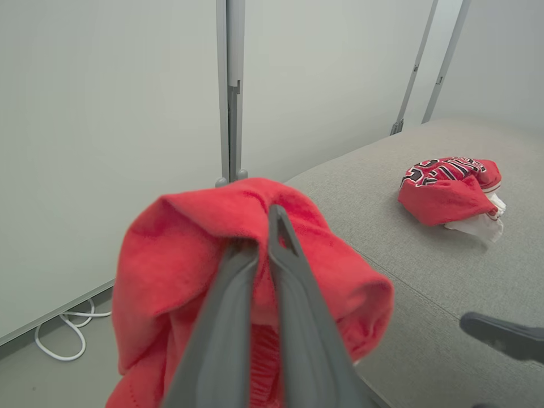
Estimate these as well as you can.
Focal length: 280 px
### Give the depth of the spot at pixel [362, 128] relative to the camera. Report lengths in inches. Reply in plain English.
Somewhere near 50.1 inches.

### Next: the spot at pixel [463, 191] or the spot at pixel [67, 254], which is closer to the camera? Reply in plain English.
I'd say the spot at pixel [463, 191].

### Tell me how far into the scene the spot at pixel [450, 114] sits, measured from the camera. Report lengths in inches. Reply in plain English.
Estimated at 51.0 inches.

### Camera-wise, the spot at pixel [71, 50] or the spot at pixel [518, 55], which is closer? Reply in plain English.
Should be the spot at pixel [71, 50].

